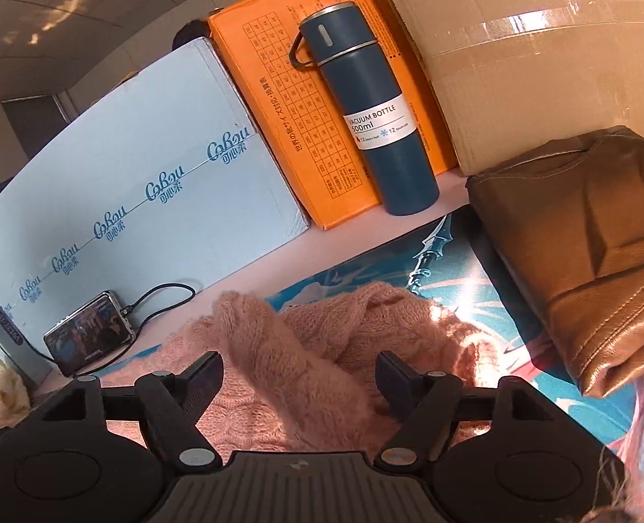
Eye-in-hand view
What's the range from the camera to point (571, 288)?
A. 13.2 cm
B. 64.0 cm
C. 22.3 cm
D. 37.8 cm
A. 13.2 cm
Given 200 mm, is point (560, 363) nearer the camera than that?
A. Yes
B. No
A. Yes
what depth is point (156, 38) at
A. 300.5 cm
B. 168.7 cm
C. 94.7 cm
A. 300.5 cm
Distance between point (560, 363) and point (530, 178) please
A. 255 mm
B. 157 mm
B. 157 mm
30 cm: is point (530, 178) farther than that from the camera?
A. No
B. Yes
A. No
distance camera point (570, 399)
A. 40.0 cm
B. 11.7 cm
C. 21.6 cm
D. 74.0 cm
B. 11.7 cm
